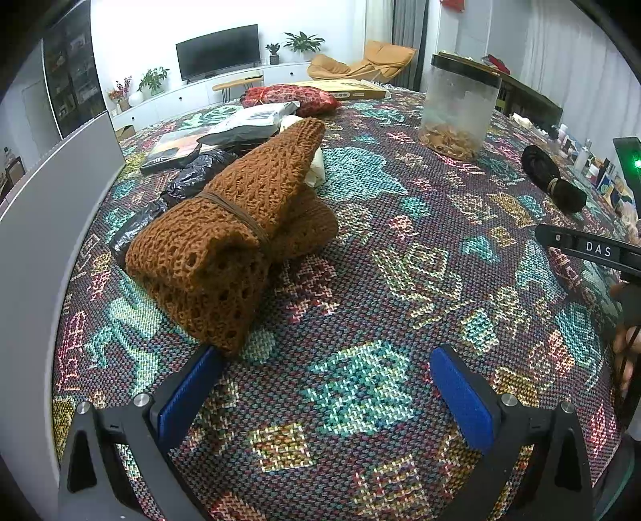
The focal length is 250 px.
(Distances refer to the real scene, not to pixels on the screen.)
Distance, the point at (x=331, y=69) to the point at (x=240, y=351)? I get 227.5 centimeters.
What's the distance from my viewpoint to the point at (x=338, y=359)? The point at (x=338, y=359) sits about 11.1 centimeters away.
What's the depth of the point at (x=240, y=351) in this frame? Roughly 11.2 centimeters.
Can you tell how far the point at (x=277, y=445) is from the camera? Looks like 8.7 centimeters.
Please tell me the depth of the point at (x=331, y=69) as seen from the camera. Looks like 154.4 centimeters.
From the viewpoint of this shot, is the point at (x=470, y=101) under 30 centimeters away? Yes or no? yes
